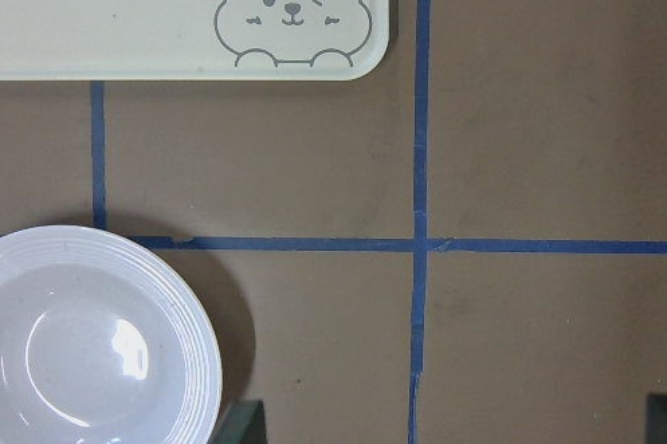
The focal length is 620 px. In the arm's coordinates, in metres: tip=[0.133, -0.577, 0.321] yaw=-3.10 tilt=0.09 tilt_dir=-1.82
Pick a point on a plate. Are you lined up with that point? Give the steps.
Plate: at (97, 357)
Spot straight below the gripper: (412, 249)
Error right in the picture ≈ -0.245 m
Error up in the picture ≈ -0.078 m
Picture right, in the arm's axes = (cos(yaw), sin(yaw)) = (cos(-3.10), sin(-3.10)) = (-0.999, -0.042)
Picture up, in the arm's axes = (-sin(yaw), cos(yaw)) = (0.042, -0.999)
Move = error right · picture right + error up · picture up = -0.245 · (-0.999, -0.042) + (-0.078) · (0.042, -0.999) = (0.241, 0.088) m
Goal = tip + move = (0.133, -0.577) + (0.241, 0.088) = (0.374, -0.489) m
Distance to move = √(0.241² + 0.088²) = 0.257 m
Lined up (within 0.02 m)? 0.257 ≥ 0.02, so no
